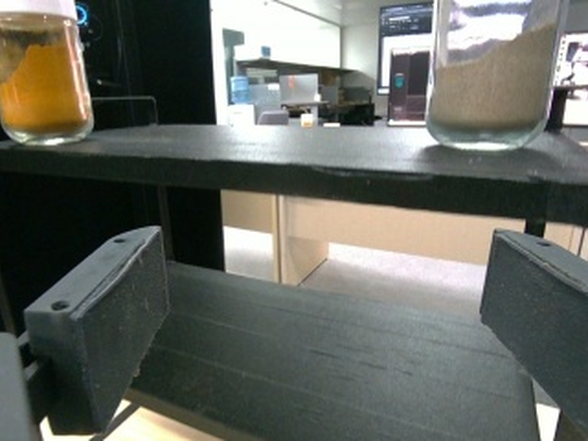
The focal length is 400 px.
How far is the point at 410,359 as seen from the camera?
0.252 meters

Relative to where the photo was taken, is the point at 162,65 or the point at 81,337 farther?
the point at 162,65

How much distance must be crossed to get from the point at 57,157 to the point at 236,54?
5425 mm

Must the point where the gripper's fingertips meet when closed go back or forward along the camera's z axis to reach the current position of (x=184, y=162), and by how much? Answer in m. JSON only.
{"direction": "forward", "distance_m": 0.052}

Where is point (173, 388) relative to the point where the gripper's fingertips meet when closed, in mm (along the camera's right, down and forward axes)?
(-77, 91, 117)

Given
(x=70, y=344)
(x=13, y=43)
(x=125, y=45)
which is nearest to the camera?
(x=70, y=344)

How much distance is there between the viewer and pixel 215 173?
16.1 cm

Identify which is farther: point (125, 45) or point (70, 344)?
point (125, 45)

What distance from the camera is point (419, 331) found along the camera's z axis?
0.281 metres

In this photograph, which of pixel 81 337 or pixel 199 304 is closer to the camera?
pixel 81 337

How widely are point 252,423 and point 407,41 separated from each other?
4639mm

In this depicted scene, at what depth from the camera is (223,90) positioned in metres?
5.100

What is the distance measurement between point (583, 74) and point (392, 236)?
875 millimetres

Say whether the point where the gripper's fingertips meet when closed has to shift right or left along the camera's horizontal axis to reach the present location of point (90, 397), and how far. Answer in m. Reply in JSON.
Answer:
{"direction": "left", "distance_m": 0.041}

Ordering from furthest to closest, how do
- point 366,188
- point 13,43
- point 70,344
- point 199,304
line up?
1. point 199,304
2. point 13,43
3. point 366,188
4. point 70,344

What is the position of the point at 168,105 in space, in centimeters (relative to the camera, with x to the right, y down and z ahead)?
(-42.3, -38.5, 133.1)

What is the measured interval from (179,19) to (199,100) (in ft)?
0.798

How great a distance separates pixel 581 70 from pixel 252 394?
1.705 m

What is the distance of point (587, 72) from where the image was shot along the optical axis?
1.417 meters

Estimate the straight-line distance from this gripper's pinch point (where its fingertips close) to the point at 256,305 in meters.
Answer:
0.218

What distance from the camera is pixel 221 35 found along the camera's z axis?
4943 millimetres

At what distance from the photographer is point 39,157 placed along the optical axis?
0.680 ft

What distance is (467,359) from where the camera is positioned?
0.825ft

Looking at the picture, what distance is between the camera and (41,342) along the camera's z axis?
6.3cm

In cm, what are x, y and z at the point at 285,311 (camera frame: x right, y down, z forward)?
(-0.7, 7.0, 31.0)

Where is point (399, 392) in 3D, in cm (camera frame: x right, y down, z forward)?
(5.9, 9.6, 22.4)

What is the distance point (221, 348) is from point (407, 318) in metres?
0.136
